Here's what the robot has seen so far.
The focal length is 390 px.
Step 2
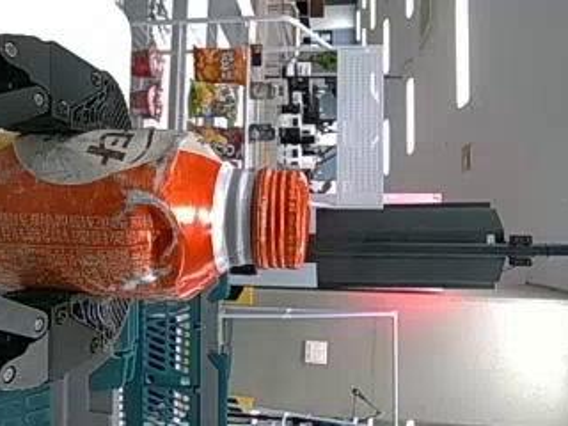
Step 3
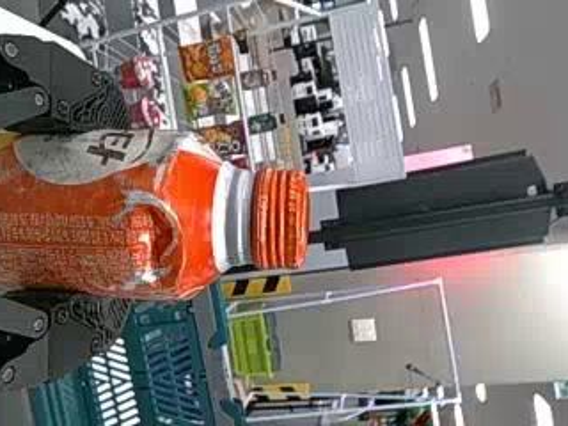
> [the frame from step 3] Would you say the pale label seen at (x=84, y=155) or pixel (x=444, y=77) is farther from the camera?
pixel (x=444, y=77)
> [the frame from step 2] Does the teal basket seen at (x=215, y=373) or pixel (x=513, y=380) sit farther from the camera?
pixel (x=513, y=380)
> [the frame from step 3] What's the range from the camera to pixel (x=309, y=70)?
8.69m
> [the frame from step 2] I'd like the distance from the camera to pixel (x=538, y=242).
2.77m
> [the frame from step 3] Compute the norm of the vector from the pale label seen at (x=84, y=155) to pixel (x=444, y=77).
5.81m
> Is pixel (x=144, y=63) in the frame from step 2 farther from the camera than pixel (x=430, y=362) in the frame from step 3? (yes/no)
no
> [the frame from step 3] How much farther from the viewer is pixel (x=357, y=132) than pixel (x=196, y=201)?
1.42m
